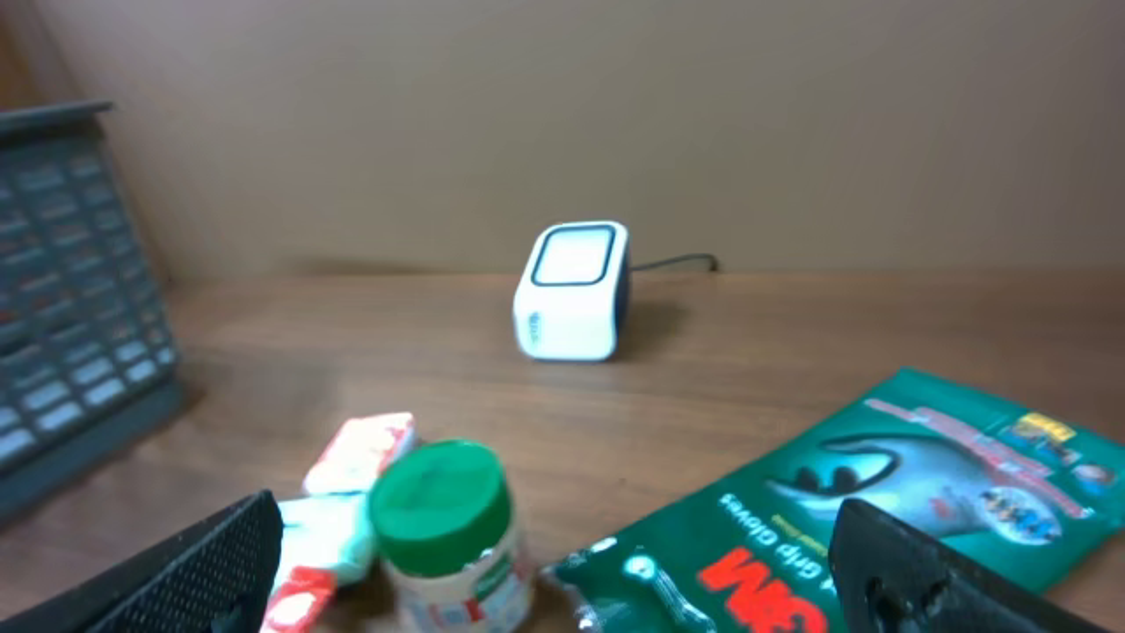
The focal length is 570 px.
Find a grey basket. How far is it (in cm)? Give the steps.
Position in the image: (88, 350)
Edge pixels: (90, 102), (90, 465)
Apparent size = 465 - 102 = 363 px
Physical size ≈ 31.0 cm
Depth = focal length × physical size / apparent size = 570 × 31.0 / 363 = 48.7 cm
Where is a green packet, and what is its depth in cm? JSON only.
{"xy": [997, 477], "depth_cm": 29.4}
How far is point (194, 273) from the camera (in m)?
0.973
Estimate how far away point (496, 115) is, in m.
0.628
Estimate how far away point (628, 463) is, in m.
0.378
